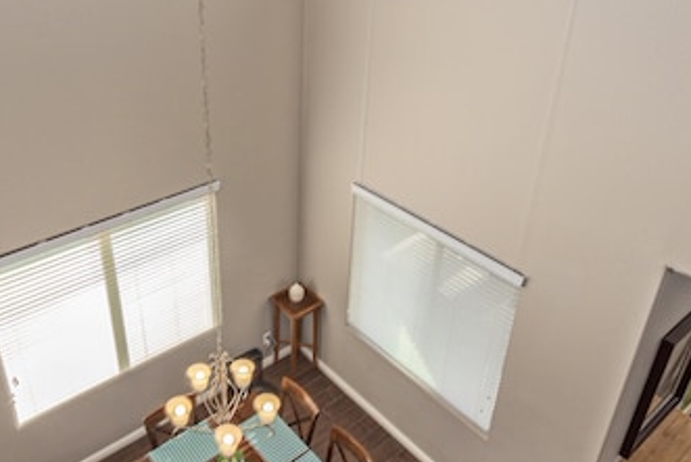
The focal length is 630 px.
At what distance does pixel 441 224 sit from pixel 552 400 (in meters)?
1.31

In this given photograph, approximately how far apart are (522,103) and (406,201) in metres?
1.27

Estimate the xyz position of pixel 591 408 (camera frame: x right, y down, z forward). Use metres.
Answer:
(1.47, 1.06, 4.12)

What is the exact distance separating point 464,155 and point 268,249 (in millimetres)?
2226

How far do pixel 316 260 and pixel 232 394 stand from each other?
4.61ft

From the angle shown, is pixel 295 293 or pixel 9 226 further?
pixel 295 293

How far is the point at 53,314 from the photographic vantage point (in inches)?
174

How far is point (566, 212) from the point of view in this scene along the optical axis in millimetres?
3749

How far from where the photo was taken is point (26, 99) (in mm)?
3545

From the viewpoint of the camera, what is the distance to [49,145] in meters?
3.77

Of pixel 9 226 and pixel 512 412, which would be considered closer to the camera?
pixel 9 226

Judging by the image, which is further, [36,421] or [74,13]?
[36,421]

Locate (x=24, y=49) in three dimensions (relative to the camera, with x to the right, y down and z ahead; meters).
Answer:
(-1.88, -1.06, 3.41)

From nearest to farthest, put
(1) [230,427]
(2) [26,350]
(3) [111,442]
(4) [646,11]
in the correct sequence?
(4) [646,11], (1) [230,427], (2) [26,350], (3) [111,442]

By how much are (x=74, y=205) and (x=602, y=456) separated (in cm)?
378

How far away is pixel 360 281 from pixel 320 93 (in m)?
1.66

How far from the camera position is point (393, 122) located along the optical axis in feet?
14.8

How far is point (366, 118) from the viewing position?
4.70m

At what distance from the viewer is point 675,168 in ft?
10.5

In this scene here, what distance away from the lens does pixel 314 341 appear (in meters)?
6.23

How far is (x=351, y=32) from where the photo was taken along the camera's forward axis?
450cm

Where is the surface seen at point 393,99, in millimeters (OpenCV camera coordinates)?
(326, -938, 4427)

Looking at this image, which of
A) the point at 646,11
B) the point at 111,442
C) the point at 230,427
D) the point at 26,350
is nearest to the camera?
the point at 646,11
